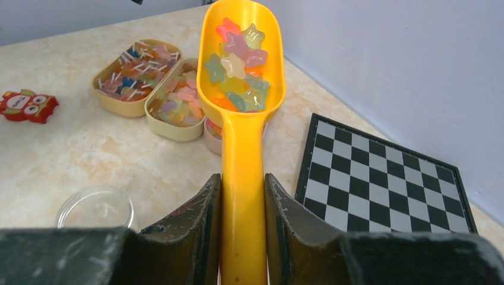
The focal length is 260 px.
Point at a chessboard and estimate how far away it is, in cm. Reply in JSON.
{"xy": [375, 187], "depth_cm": 44.1}
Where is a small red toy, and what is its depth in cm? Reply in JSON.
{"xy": [25, 106], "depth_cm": 39.9}
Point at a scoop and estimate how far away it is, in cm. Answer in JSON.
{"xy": [242, 255], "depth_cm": 11.4}
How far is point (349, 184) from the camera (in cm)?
43.4
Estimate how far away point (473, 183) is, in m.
0.510
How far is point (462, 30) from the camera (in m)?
0.416
